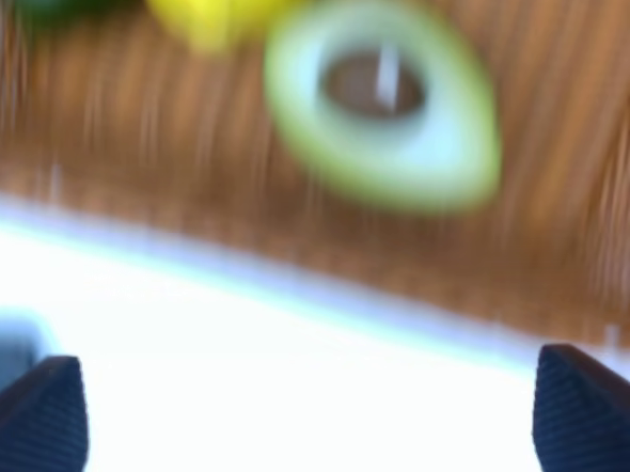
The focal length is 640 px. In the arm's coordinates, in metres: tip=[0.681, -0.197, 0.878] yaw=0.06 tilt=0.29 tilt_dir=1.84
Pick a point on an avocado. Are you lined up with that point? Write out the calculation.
Avocado: at (384, 99)
Where the gripper would land: (318, 255)
Error right in the image ≈ 0.025 m
Error up in the image ≈ 0.063 m
Image right, in the arm's axes = (cos(yaw), sin(yaw)) = (cos(0.06), sin(0.06)) = (0.998, 0.060)
Image up, in the arm's axes = (-sin(yaw), cos(yaw)) = (-0.060, 0.998)
Move = error right * image right + error up * image up = 0.025 * (0.998, 0.060) + 0.063 * (-0.060, 0.998) = (0.021, 0.064) m
New position = tip + move = (0.681, -0.197) + (0.021, 0.064) = (0.702, -0.133) m
Distance to move = sqrt(0.021^2 + 0.064^2) = 0.067 m
Lined up (within 0.02 m)? 0.067 >= 0.02, so no
